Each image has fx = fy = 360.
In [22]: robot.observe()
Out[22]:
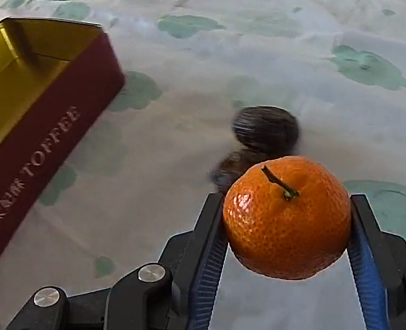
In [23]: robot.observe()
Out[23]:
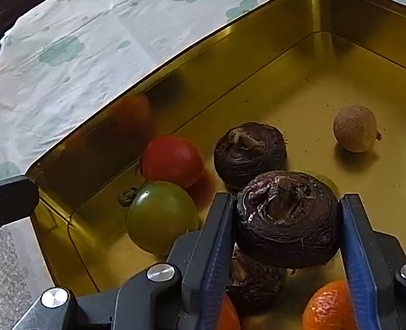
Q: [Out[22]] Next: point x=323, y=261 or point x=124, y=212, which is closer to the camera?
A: Point x=323, y=261 is closer.
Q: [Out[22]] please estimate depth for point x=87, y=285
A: It's roughly 18.8 cm from the lens.
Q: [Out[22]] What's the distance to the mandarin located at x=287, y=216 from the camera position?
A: Approximately 9.6 cm.
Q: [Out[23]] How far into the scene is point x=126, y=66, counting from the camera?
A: I'd estimate 29.5 cm.
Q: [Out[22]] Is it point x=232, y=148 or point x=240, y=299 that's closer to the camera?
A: Point x=240, y=299 is nearer.
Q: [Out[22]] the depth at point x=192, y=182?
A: About 21.4 cm.
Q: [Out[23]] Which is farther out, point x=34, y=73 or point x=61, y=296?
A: Point x=34, y=73 is further.
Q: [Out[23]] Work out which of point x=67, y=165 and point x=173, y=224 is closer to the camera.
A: Should be point x=173, y=224.
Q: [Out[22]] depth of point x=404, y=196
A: Estimated at 17.5 cm.
